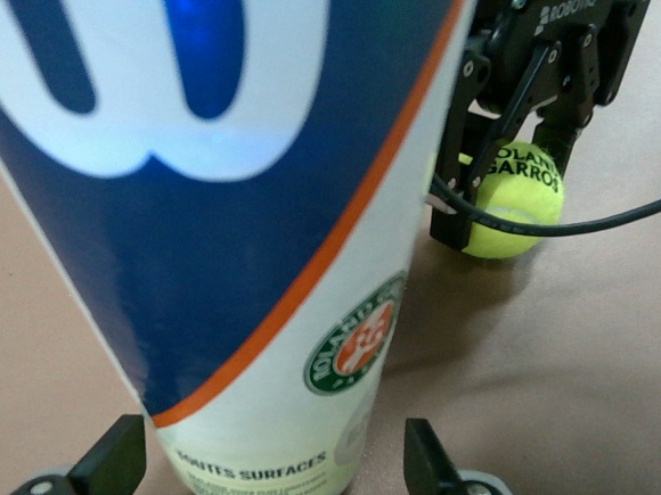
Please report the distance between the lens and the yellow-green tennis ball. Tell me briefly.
Looks like 21.9 cm.
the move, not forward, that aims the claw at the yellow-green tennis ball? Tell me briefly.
Jog 11.9 cm right and 10.1 cm up.
